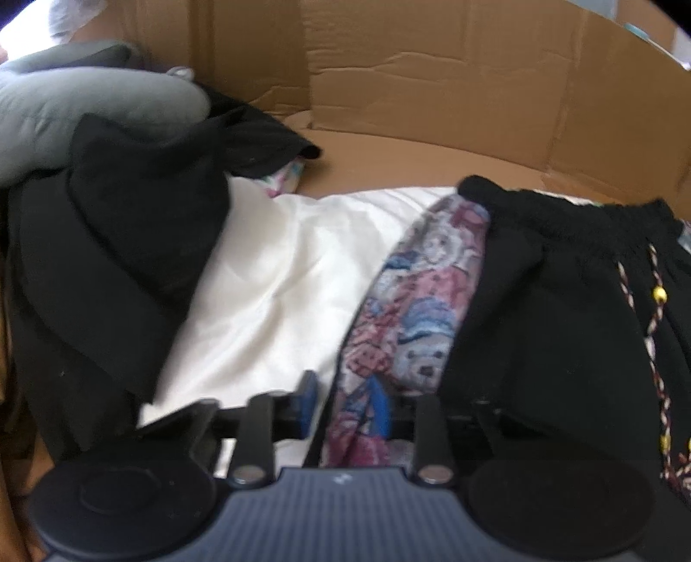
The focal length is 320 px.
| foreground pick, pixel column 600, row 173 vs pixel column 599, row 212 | pixel column 599, row 212 |
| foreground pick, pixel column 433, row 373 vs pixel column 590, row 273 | pixel column 433, row 373 |
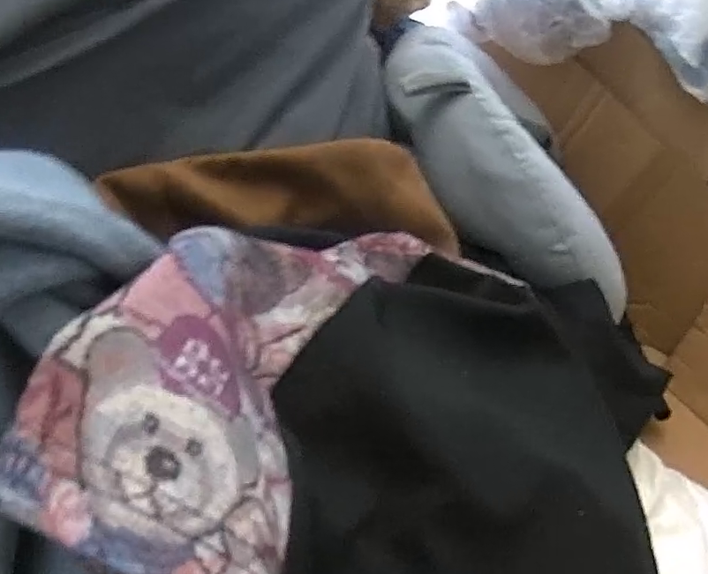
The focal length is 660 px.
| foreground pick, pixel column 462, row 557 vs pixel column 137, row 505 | pixel column 137, row 505 |
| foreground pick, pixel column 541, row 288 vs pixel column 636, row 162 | pixel column 541, row 288 |
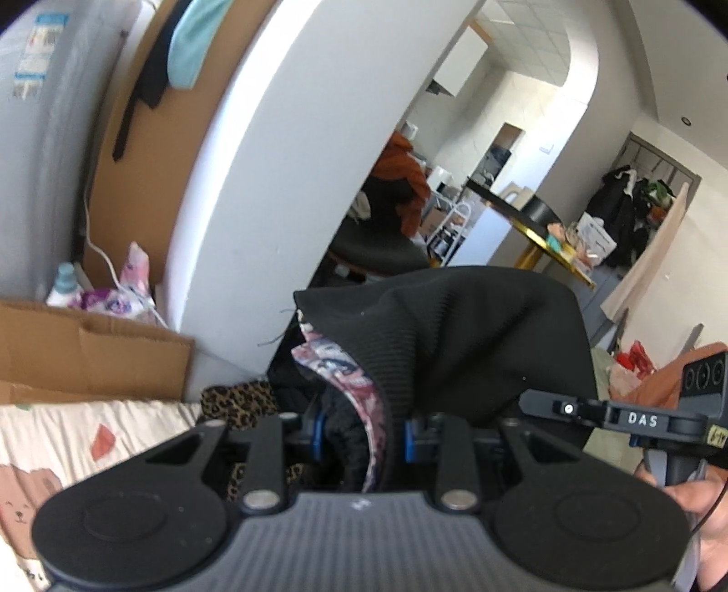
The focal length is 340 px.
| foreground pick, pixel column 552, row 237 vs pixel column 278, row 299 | pixel column 278, row 299 |
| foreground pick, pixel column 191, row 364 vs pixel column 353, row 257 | pixel column 191, row 364 |
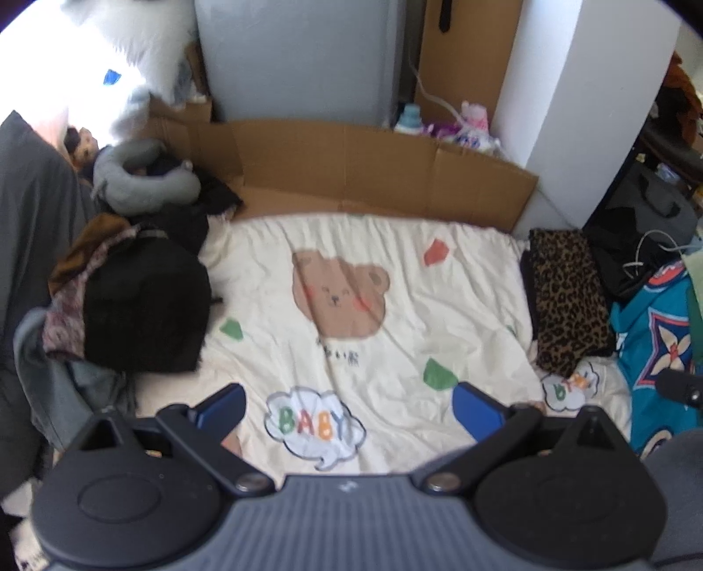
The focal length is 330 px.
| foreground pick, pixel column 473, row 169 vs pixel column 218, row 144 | pixel column 473, row 169 |
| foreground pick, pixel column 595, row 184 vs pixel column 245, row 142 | pixel column 595, row 184 |
